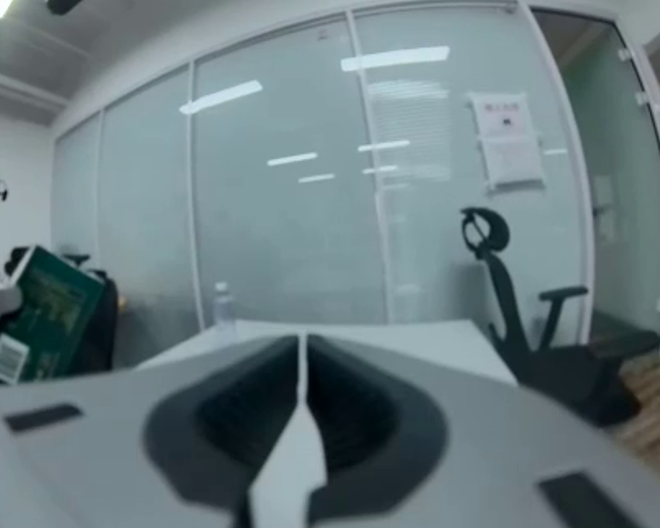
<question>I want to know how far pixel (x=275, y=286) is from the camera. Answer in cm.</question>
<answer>127.2 centimeters</answer>
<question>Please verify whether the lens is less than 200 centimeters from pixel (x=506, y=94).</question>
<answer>yes</answer>
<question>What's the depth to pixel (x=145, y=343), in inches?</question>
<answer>60.8 inches</answer>
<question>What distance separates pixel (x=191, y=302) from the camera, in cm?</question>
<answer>139.8 centimeters</answer>
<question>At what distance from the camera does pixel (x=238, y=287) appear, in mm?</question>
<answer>1315 millimeters</answer>
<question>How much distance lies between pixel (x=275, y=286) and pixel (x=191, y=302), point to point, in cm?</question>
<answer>59.5 centimeters</answer>
